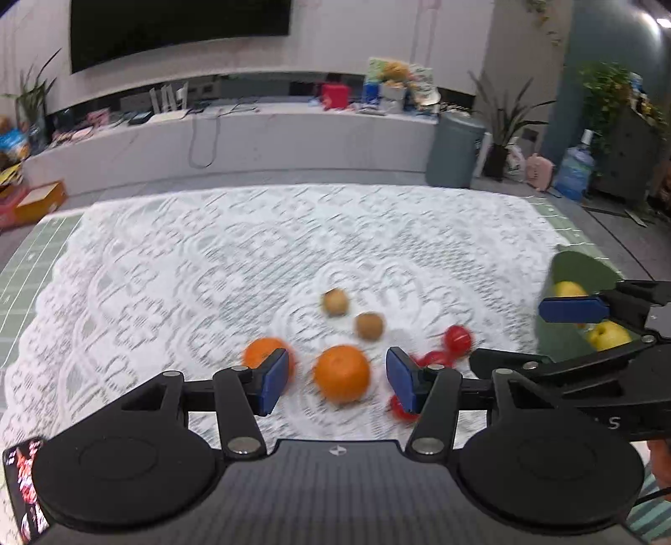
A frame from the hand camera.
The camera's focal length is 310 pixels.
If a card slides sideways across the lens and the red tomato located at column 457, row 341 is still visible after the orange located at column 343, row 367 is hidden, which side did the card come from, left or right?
left
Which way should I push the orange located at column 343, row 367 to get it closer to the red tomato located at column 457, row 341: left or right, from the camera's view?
right
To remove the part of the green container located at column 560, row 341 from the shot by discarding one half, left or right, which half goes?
right
